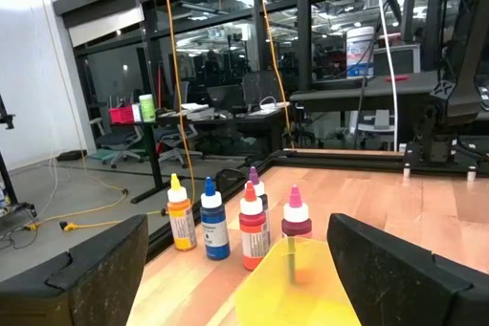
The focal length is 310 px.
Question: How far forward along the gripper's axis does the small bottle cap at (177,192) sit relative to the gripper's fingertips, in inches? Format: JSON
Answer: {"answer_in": 13.5}

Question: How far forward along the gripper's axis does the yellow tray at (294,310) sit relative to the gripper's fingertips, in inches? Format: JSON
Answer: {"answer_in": 7.0}

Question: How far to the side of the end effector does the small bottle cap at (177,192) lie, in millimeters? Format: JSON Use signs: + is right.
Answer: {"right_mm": -66}

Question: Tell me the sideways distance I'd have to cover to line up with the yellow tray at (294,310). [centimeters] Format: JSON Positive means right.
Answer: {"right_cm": 8.0}

